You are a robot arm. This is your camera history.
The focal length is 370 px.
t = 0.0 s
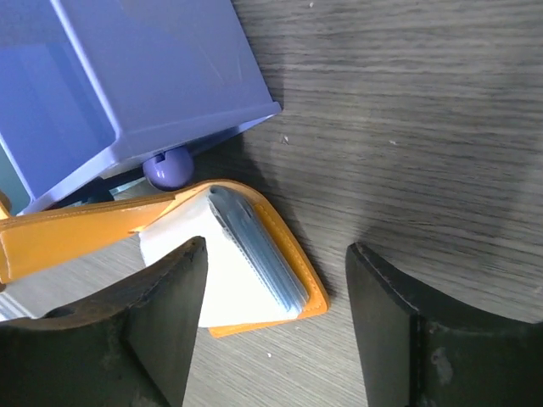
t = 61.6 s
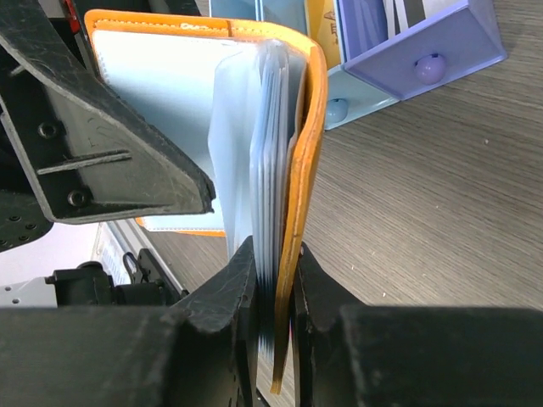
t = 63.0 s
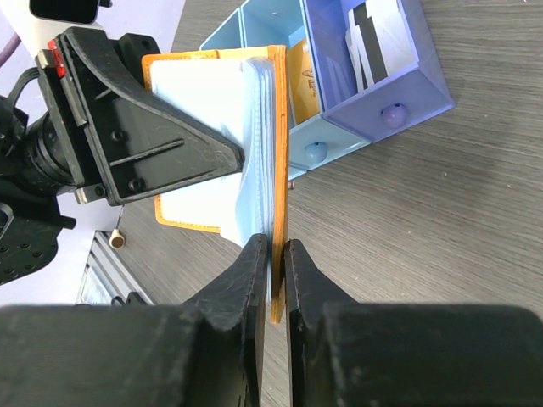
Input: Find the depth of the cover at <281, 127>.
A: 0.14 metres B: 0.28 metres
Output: A
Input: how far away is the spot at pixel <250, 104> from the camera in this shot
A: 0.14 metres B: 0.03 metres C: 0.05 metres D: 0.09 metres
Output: A
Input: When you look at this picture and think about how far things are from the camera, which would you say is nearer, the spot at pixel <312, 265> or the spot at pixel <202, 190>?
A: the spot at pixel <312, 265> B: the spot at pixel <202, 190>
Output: A
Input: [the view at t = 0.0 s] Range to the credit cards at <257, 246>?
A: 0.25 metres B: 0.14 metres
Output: B
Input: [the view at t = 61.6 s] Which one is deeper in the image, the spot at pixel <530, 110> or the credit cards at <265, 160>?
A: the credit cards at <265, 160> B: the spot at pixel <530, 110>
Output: B
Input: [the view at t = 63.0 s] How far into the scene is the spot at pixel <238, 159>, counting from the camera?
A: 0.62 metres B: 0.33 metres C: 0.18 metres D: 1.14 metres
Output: C
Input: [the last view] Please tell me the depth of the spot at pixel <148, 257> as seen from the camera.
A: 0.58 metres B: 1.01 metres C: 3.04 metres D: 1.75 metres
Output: A
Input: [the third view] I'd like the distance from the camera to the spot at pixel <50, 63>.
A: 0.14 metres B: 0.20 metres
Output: B
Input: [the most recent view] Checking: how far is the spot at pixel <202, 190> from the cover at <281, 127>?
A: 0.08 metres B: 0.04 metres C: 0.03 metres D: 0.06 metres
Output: A
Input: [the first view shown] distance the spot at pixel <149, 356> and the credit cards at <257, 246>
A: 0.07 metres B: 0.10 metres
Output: A
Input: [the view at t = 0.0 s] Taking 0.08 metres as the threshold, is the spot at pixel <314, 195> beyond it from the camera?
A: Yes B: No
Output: A
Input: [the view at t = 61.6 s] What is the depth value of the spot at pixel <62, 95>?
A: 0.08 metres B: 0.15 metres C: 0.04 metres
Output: B
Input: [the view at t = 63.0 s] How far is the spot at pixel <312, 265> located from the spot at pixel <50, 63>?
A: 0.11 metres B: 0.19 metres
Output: B
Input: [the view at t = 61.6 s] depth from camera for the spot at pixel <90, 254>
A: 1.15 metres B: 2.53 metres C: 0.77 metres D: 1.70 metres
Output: C
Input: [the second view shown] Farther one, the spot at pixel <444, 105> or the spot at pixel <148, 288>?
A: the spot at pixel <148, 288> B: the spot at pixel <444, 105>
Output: A
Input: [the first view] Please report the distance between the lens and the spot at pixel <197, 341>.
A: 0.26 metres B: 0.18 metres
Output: A
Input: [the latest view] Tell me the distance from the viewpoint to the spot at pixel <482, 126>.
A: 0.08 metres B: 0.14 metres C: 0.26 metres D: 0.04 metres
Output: C
